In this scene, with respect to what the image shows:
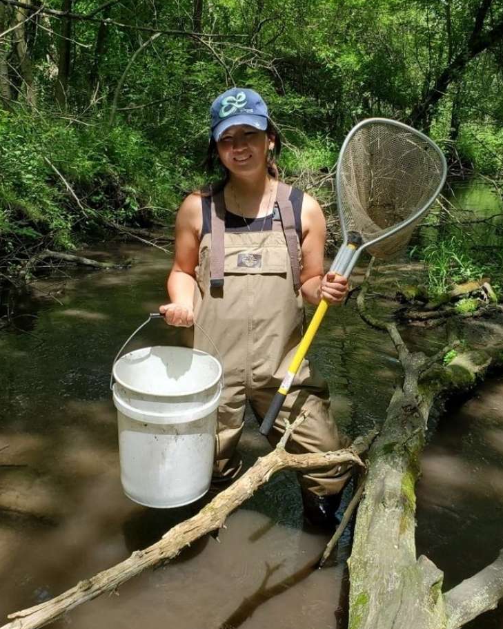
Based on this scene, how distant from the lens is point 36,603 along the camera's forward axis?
1.99 m

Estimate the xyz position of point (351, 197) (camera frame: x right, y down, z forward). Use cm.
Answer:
(48, -56, 249)

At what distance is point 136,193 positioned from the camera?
7742mm

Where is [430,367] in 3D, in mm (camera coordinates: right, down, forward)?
(1156, 343, 3374)

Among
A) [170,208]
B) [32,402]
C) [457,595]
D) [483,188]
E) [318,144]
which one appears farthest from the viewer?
[483,188]

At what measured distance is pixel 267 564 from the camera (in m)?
2.26

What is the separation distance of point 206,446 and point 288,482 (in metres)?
0.98

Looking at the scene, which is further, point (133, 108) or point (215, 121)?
point (133, 108)

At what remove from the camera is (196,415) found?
187cm

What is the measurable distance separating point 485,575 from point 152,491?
1.24m

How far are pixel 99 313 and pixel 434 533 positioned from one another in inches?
144

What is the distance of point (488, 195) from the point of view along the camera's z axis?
50.4ft

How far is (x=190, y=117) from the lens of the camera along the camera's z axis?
10577mm

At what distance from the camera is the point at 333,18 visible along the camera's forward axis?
1550cm

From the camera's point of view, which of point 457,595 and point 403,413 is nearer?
point 457,595

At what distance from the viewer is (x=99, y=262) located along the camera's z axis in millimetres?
6588

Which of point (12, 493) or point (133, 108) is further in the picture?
point (133, 108)

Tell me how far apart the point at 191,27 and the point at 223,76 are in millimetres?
1086

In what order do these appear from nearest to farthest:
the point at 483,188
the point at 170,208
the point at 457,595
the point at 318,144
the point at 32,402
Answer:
1. the point at 457,595
2. the point at 32,402
3. the point at 170,208
4. the point at 318,144
5. the point at 483,188

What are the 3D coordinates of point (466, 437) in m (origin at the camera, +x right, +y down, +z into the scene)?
(1.37, 0.78, 3.32)

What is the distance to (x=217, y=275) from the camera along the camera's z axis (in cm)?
209

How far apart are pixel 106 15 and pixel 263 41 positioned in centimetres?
497

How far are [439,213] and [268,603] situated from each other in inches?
248
